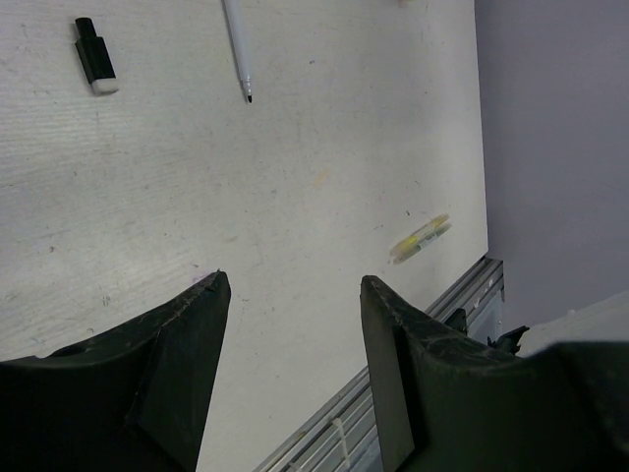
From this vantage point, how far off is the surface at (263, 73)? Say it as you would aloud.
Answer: thirty-two centimetres
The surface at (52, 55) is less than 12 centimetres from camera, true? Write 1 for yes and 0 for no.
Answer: 0
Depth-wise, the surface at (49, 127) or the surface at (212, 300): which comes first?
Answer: the surface at (212, 300)
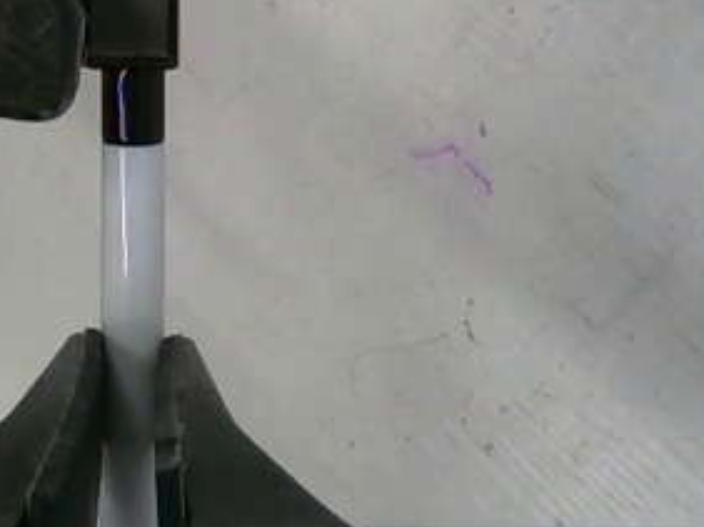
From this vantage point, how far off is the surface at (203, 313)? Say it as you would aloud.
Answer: thirty-three centimetres
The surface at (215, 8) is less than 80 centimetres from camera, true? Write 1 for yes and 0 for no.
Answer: 1
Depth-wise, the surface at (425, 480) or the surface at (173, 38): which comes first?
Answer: the surface at (173, 38)
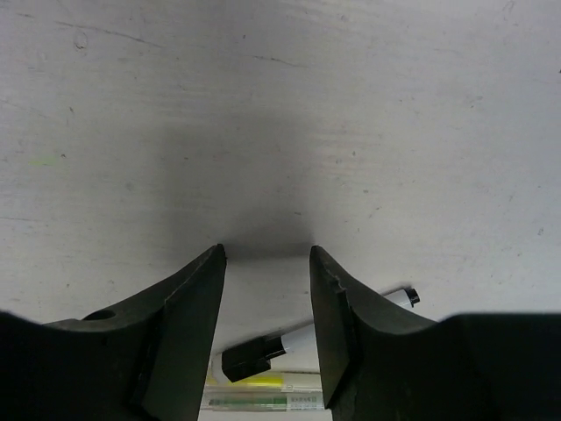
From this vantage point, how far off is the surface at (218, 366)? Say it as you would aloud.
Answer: nineteen centimetres
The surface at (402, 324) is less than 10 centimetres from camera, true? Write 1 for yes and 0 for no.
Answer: 1
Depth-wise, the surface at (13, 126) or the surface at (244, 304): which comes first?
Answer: the surface at (13, 126)
